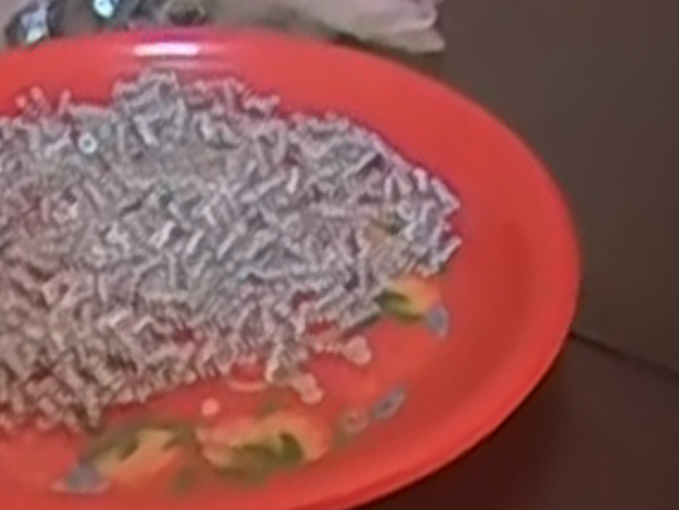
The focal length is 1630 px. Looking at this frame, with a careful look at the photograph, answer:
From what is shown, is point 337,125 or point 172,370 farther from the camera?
point 337,125

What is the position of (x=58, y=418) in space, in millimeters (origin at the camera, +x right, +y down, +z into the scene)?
(-77, 45, 449)

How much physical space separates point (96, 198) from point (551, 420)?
0.163m

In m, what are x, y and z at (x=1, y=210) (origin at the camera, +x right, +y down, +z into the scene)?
(-0.107, -0.014, 0.522)

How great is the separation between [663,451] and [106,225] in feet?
0.609

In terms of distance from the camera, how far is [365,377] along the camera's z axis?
1.538 feet

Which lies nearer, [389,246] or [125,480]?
[125,480]

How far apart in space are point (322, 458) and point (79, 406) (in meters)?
0.069

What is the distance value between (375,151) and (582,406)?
0.124 meters

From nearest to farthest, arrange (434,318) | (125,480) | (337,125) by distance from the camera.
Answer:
(125,480)
(434,318)
(337,125)

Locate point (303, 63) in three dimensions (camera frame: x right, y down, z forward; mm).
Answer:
(-12, -66, 560)

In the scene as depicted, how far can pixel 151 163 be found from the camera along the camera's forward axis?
54.5 centimetres

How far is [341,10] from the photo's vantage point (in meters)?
0.610

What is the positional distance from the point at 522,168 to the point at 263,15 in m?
0.144

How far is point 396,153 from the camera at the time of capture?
550mm

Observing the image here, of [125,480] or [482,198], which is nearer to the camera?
[125,480]

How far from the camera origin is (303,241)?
1.664ft

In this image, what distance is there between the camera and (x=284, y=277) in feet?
1.624

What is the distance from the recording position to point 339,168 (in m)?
0.544

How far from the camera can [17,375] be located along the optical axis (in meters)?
0.458

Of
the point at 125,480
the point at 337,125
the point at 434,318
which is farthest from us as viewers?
the point at 337,125

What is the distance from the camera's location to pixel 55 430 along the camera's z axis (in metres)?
0.447

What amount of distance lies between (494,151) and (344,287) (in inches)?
2.81
